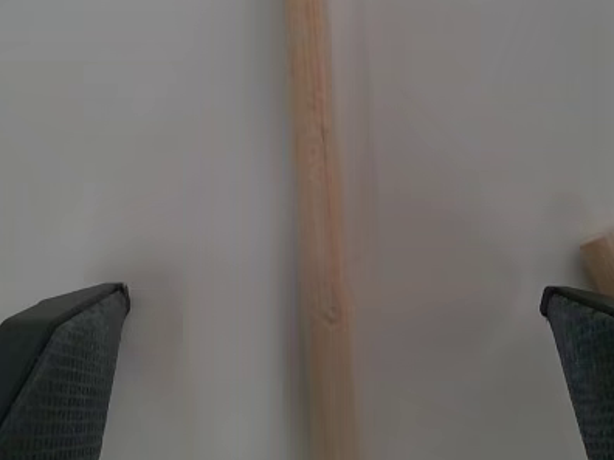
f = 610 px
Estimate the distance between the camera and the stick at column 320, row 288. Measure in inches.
4.2 inches
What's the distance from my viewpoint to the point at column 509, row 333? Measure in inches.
4.4 inches
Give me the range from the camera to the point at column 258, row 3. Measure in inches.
4.6 inches
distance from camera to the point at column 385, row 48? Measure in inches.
4.7 inches
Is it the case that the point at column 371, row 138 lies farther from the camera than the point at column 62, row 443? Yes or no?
yes
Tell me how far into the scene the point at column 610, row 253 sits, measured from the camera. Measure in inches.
4.7 inches
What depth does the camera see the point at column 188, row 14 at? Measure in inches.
4.5 inches
